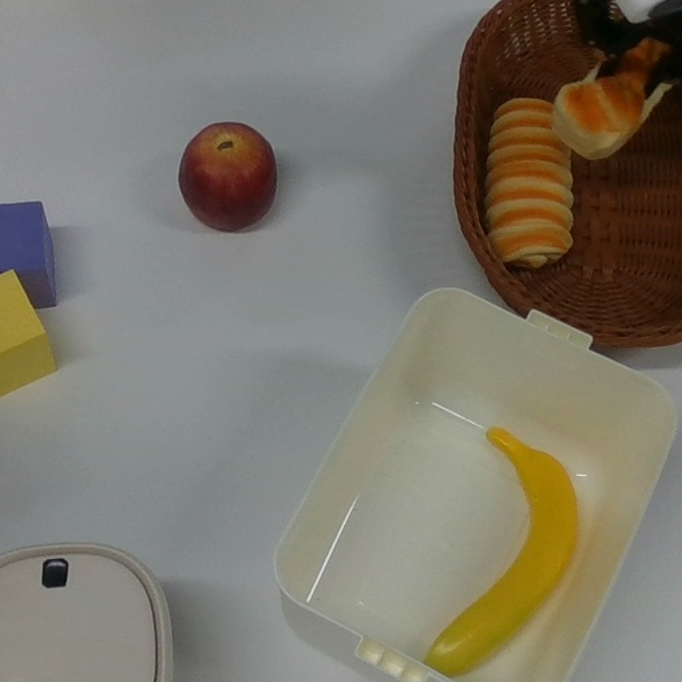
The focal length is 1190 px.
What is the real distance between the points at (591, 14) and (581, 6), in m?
0.01
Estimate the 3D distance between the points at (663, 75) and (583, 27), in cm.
7.1
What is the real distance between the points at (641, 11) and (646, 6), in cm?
0.4
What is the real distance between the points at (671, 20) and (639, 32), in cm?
5.7
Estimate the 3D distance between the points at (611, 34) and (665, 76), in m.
0.05
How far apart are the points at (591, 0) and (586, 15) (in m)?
0.02
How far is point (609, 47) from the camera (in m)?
0.85
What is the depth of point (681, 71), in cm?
85.4
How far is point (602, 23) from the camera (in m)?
0.85
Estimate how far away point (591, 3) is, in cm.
81.3
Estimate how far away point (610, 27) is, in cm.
85.3
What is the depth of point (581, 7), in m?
0.82
